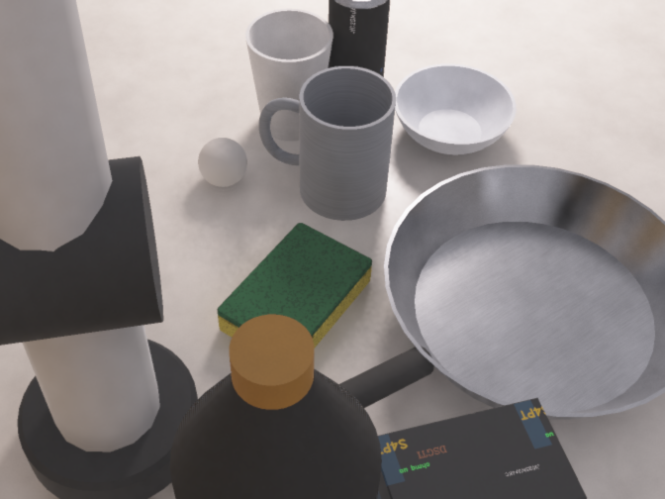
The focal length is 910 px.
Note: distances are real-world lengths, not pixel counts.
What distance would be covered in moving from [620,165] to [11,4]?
0.607 m

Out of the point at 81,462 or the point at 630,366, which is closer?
the point at 81,462

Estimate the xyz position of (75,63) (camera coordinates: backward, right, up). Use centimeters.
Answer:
(-40.7, -11.6, 8.4)

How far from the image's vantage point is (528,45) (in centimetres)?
94.4

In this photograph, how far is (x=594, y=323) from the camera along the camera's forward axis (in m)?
0.711

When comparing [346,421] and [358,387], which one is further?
[358,387]

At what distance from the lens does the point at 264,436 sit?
1.082 feet

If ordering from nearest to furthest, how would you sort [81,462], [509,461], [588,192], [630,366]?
[509,461] → [81,462] → [630,366] → [588,192]

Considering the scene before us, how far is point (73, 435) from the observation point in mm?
583

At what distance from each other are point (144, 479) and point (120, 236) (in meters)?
0.206

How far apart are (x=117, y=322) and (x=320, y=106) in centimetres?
34.7

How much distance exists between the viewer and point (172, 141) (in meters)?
0.838

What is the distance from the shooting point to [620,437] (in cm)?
65.2

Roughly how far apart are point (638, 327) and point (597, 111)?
257 millimetres

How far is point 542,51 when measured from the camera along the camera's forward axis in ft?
3.075

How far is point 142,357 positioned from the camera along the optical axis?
0.558 metres

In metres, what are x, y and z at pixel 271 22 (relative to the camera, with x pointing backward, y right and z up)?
(-0.808, -0.054, 0.202)
